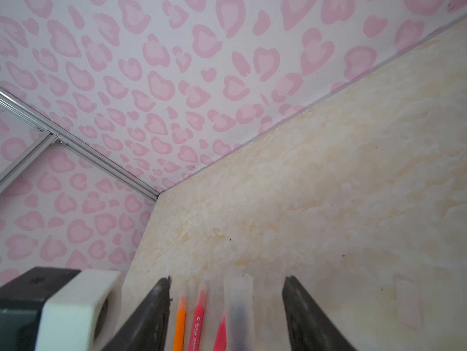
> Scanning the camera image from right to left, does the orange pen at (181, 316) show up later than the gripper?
yes
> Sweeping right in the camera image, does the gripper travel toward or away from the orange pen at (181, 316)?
away from
